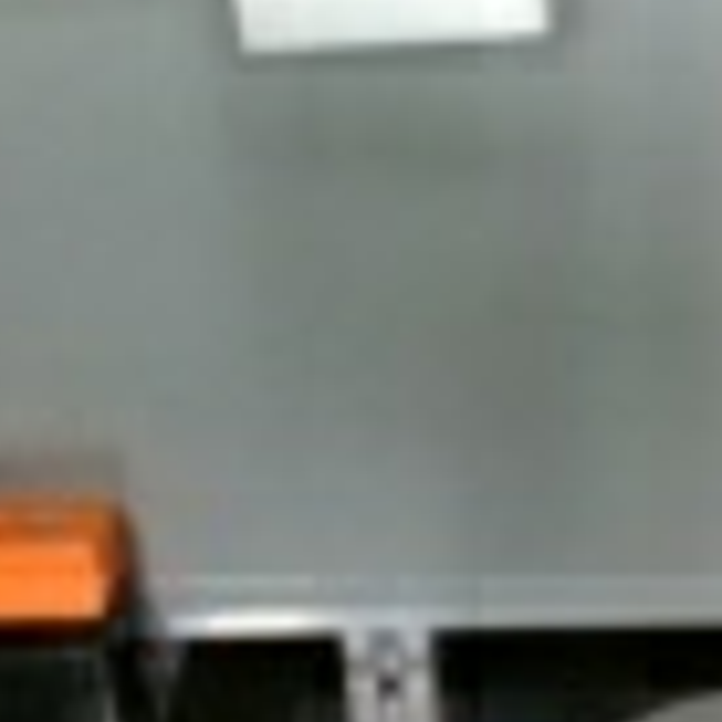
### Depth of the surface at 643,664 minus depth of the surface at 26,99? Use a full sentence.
Taking the surface at 26,99 as the reference, the surface at 643,664 is farther away by 16.5 cm.

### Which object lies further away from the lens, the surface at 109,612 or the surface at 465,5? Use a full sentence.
From the camera's viewpoint, the farther of the surface at 109,612 and the surface at 465,5 is the surface at 109,612.

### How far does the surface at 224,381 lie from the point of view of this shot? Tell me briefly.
The surface at 224,381 is at a depth of 26.8 cm.

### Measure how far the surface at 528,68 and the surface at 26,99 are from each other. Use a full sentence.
The straight-line distance between the surface at 528,68 and the surface at 26,99 is 8.0 cm.

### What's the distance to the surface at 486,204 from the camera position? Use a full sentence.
Relative to the camera, the surface at 486,204 sits at a depth of 25.2 cm.

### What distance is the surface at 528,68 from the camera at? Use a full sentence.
The image puts the surface at 528,68 at a depth of 24.4 cm.

